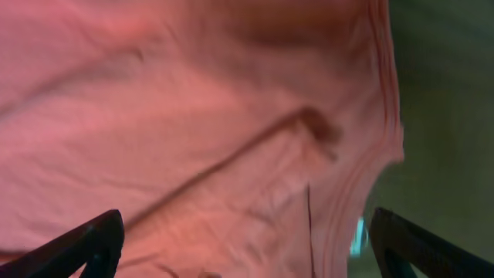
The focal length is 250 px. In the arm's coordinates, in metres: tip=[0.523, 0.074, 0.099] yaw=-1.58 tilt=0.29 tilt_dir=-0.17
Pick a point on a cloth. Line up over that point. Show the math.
Cloth: at (199, 112)
Where the gripper would land: (239, 162)
Offset right in the picture ≈ -0.030 m
Offset up in the picture ≈ 0.040 m
Picture right, in the arm's axes = (cos(yaw), sin(yaw)) = (cos(-1.58), sin(-1.58)) = (-0.009, -1.000)
Picture up, in the arm's axes = (-sin(yaw), cos(yaw)) = (1.000, -0.009)
Move = offset right * picture right + offset up * picture up = -0.030 * (-0.009, -1.000) + 0.040 * (1.000, -0.009) = (0.040, 0.030) m
Goal = tip + move = (0.523, 0.074) + (0.040, 0.030) = (0.563, 0.104) m
Length of the move = sqrt(0.040^2 + 0.030^2) = 0.050 m
Lined up before moving (within 0.02 m)? 0.050 >= 0.02, so no
